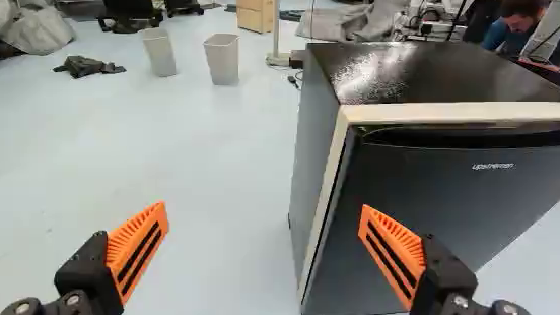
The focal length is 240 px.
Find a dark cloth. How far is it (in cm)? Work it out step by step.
Location: (86, 66)
Edge pixels: (55, 67), (124, 67)
Size in pixels = 124 − 55 = 69 px
True size ≈ 71.1 cm
Depth = focal length × true size ÷ size in pixels = 240 × 71.1 ÷ 69 = 247.3 cm
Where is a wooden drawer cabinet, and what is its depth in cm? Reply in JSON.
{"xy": [255, 4], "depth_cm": 318.3}
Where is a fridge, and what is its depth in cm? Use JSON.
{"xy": [438, 217], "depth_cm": 46.1}
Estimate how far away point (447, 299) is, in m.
0.104
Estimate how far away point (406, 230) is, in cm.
14.6
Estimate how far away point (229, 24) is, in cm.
391.2
